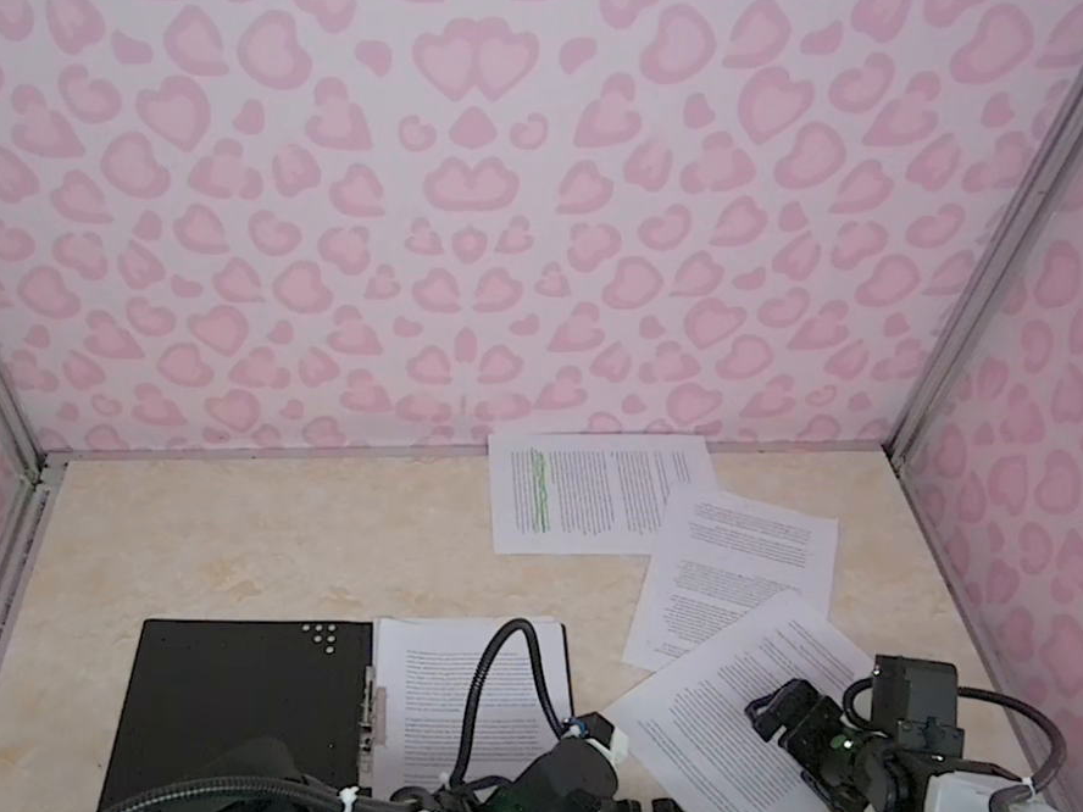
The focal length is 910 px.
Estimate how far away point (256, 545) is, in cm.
114.5
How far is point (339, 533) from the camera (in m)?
1.151
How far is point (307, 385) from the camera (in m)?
1.188
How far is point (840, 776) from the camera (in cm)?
79.4
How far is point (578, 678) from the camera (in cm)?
101.1
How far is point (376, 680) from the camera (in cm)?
99.9
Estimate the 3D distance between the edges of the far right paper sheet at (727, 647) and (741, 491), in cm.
23.7
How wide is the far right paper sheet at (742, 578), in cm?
22.1
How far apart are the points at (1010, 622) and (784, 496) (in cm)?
29.2
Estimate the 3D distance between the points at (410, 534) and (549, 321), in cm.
31.4
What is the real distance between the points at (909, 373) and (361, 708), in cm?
82.9
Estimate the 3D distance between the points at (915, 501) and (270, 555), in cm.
86.9
